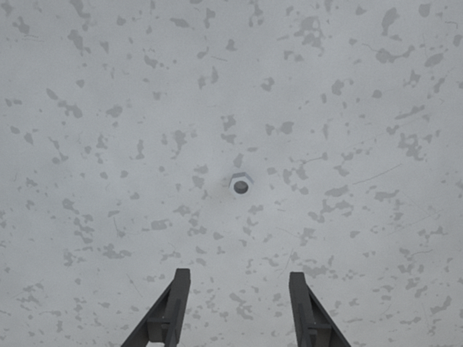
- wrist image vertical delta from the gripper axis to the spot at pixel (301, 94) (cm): up by 5.2
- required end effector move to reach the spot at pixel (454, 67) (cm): right by 10.5, up by 6.6 and forward by 8.0
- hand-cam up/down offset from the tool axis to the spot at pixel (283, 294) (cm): down by 8.4
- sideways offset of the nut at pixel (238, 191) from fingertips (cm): left by 0.2
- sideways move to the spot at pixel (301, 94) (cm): right by 3.1
